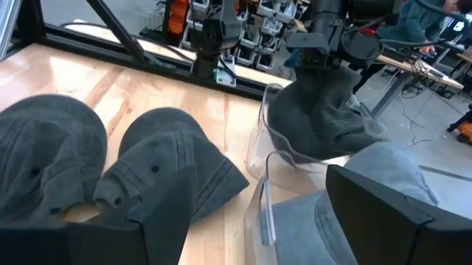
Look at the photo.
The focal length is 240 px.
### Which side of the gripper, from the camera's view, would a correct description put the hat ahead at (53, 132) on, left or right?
left

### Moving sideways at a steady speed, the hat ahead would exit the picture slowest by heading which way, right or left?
right

